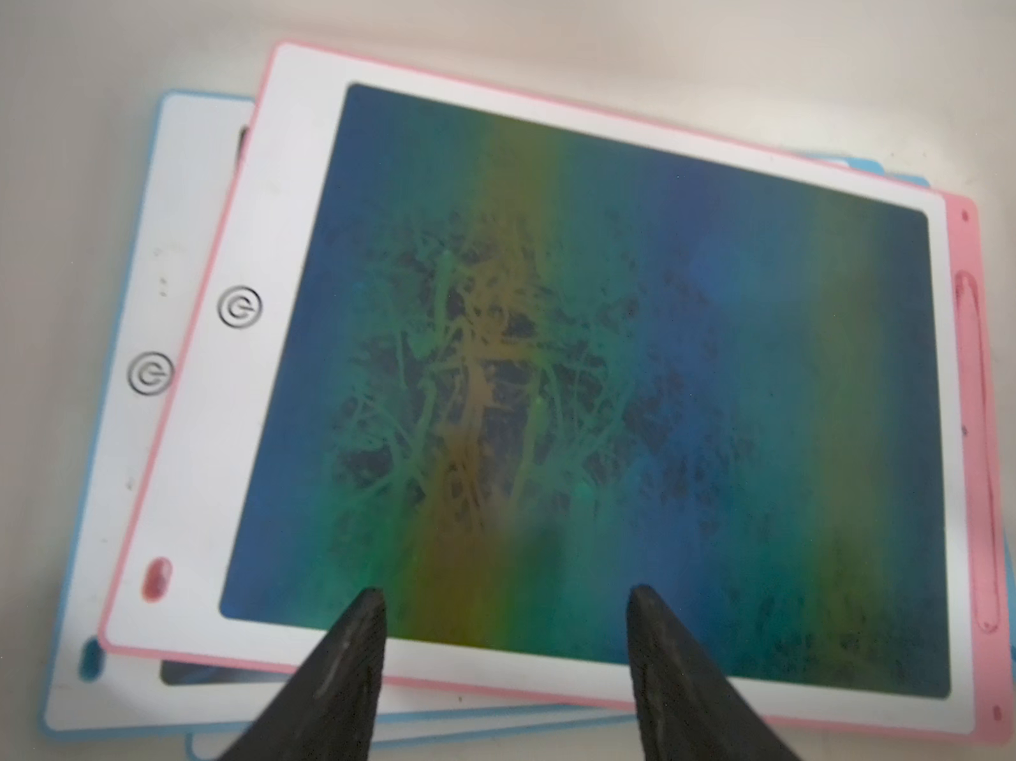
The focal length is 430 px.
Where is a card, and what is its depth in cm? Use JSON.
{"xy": [555, 382], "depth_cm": 13.8}
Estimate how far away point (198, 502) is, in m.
0.12
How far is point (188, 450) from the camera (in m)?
0.12
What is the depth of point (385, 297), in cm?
13.4
